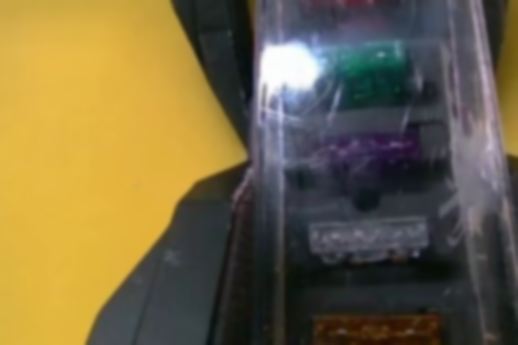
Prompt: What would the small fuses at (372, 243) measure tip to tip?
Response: 1.7 cm.

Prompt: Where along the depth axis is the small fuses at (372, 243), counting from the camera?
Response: 8.5 cm.

